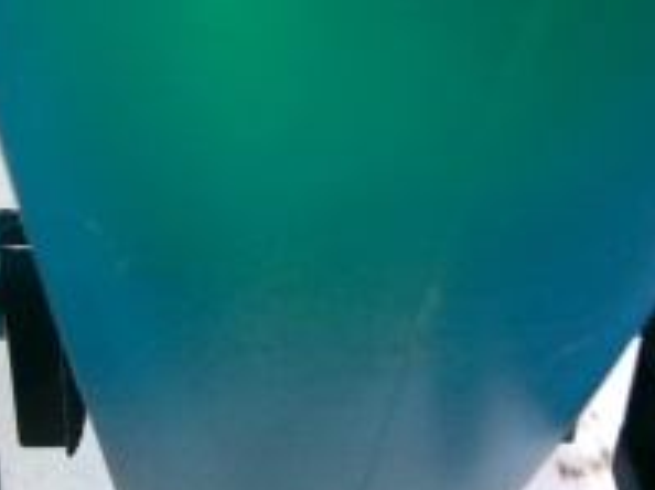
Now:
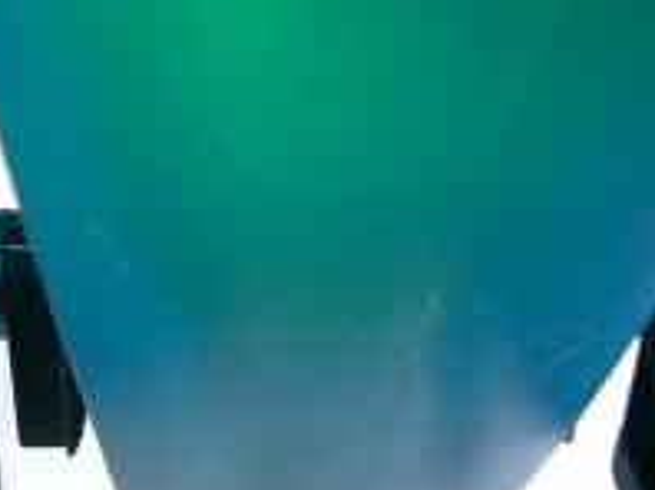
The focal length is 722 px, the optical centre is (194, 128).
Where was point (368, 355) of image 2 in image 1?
moved
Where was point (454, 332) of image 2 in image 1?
on the gripper
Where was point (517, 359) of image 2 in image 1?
on the gripper
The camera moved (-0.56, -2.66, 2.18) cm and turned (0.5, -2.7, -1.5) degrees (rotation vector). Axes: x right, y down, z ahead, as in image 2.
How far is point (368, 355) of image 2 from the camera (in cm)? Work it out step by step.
Match in image 1: it moved, so can't triangulate
Estimated depth ≈ 6.1 cm
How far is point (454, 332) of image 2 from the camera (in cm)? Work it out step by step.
Match in image 1: it moves with the camera, so can't triangulate
Estimated depth ≈ 6.0 cm
